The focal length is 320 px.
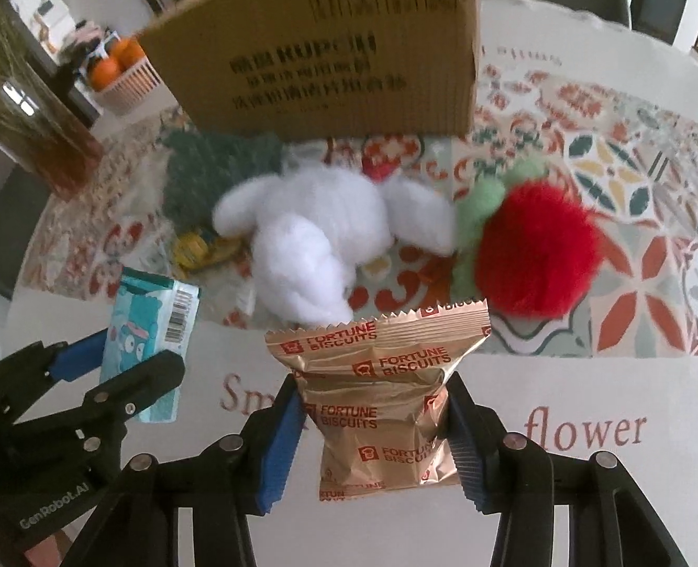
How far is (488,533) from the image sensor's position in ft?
0.415

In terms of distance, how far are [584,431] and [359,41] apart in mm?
264

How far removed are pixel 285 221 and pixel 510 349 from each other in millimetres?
137

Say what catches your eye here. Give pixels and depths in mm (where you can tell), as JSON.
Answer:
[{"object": "cardboard box", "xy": [335, 57], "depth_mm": 169}, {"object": "patterned cloth", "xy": [681, 249]}]

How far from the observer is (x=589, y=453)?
4.98 inches

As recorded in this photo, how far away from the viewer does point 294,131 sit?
0.793 ft

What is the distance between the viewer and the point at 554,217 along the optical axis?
123 mm

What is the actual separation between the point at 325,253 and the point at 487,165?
0.475 ft

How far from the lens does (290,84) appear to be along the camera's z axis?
0.195 m

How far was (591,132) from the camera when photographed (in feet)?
0.657

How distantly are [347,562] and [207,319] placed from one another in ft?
0.611

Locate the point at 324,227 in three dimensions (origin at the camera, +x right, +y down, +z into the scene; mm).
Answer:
(-11, -26, 149)

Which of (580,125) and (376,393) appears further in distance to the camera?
(580,125)

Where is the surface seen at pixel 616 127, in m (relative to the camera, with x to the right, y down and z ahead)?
(0.245, -0.152, 0.197)

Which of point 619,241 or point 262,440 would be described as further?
point 619,241

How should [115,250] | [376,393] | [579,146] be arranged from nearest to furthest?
1. [376,393]
2. [579,146]
3. [115,250]

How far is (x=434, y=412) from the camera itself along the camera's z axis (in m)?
0.092

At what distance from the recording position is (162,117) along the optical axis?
0.363 meters
